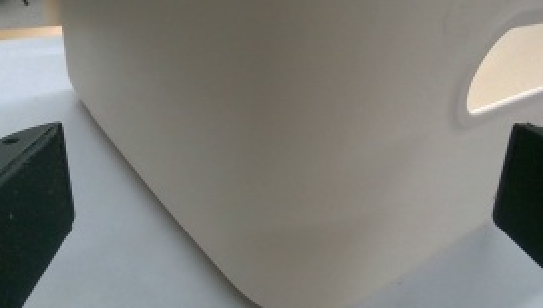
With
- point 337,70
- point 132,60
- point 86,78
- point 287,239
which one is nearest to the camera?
point 337,70

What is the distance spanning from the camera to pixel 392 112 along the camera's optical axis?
13.2 centimetres

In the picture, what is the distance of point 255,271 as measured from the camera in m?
0.167

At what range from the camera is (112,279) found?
0.190 metres

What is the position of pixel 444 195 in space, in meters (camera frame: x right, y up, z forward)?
(0.073, -0.018, 0.191)

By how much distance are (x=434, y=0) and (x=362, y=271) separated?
0.106 m

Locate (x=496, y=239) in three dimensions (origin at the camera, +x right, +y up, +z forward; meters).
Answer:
(0.121, -0.046, 0.246)

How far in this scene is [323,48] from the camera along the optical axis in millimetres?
113

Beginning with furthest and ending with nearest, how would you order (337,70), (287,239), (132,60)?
(132,60), (287,239), (337,70)

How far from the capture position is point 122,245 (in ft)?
0.678

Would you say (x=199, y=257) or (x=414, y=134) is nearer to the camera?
(x=414, y=134)

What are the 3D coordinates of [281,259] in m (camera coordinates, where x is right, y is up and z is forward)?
(0.003, -0.038, 0.158)

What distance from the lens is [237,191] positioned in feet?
0.501

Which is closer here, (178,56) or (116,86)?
(178,56)

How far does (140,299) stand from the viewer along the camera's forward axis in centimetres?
18.3

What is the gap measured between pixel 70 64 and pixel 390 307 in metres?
0.259

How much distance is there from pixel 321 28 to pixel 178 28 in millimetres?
66

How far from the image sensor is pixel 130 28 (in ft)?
0.625

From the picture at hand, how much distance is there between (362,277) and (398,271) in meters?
0.033

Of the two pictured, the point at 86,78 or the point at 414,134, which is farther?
the point at 86,78

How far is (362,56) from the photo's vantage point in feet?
0.377

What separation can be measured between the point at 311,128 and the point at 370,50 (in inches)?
1.06

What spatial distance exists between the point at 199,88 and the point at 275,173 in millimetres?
43
